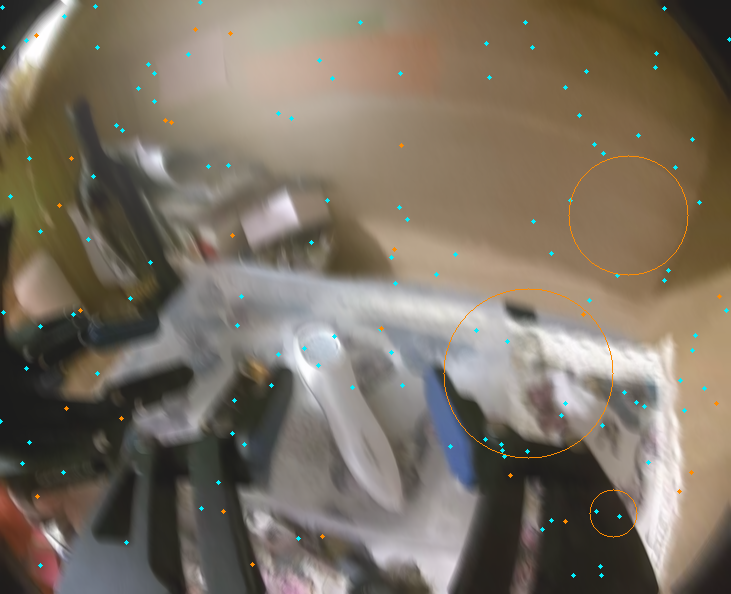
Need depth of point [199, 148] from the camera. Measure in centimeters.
26
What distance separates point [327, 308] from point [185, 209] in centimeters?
18
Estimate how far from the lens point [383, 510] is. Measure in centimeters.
15
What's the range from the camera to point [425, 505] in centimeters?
15
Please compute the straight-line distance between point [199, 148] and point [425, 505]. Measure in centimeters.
41
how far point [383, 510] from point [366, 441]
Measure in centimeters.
5
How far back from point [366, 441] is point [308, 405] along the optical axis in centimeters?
5
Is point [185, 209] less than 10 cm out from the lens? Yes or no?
no
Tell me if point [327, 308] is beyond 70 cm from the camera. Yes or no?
no
